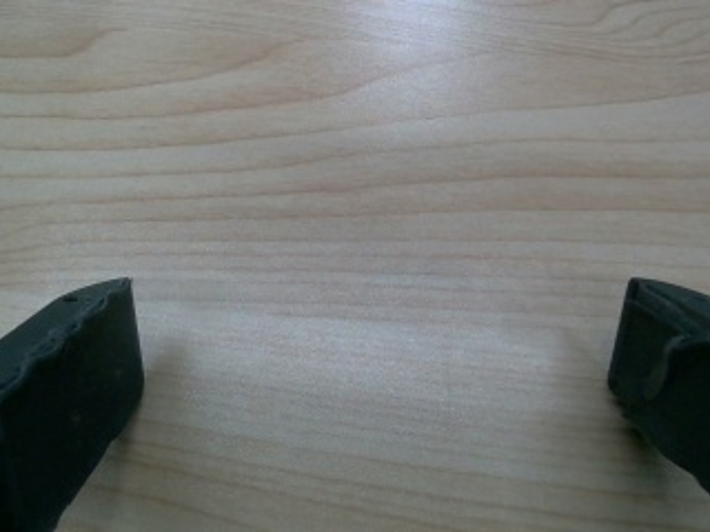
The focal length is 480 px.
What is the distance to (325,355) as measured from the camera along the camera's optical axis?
0.098 metres

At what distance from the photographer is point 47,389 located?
6.0cm

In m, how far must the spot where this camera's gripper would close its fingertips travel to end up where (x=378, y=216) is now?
0.018

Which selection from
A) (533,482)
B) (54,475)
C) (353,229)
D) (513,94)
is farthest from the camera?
(513,94)

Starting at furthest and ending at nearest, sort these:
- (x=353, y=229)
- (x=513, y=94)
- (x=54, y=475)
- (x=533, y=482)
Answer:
(x=513, y=94)
(x=353, y=229)
(x=533, y=482)
(x=54, y=475)

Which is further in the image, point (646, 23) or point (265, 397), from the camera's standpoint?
point (646, 23)

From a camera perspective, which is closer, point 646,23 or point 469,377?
point 469,377

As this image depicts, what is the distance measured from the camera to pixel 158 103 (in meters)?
0.127

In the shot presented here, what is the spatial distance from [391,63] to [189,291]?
8.5 cm

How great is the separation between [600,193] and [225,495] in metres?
0.107

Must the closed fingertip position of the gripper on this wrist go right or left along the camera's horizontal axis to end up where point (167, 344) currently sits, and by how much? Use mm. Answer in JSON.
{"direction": "left", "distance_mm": 43}

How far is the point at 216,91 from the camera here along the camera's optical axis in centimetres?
13.0

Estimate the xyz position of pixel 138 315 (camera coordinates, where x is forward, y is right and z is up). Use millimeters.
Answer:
(101, -46, -11)

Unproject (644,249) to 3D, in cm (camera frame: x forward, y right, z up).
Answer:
(11.3, 6.6, 0.4)

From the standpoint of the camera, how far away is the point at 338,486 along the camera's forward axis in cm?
8.8

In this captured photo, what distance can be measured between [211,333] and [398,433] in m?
0.043

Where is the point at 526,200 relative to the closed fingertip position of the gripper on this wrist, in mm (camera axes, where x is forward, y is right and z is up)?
(5, 37, 22)

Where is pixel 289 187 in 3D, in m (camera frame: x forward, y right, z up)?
(0.117, -0.016, 0.019)

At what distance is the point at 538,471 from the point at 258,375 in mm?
56

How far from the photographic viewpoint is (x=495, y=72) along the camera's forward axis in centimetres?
13.7

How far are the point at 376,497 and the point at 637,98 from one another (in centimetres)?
12.3

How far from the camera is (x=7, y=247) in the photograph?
0.106 m

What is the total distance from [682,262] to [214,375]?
106mm

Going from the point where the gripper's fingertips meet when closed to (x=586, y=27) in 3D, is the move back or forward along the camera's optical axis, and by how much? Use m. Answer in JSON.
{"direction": "forward", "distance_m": 0.034}

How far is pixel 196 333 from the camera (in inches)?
3.91

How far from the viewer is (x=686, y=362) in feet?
0.228

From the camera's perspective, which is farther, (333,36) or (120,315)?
(333,36)
